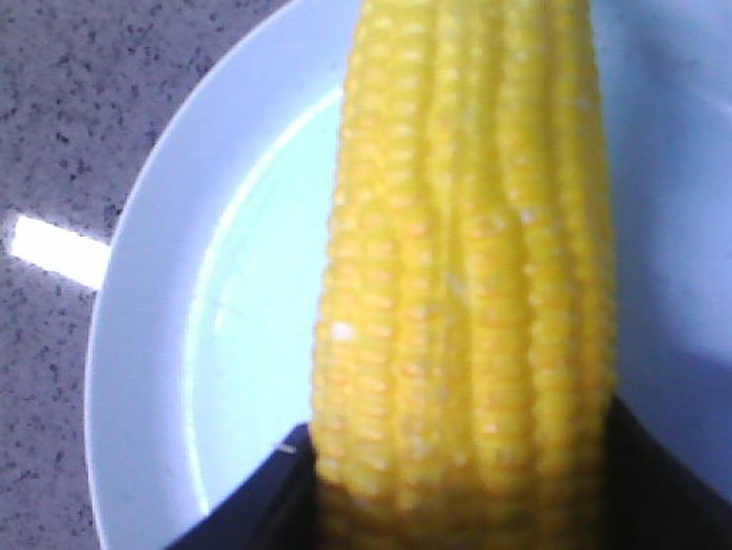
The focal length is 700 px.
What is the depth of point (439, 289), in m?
0.096
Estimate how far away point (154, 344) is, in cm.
17.9
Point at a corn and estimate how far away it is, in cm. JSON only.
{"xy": [463, 354], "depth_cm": 9.4}
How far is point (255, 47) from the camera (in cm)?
16.1
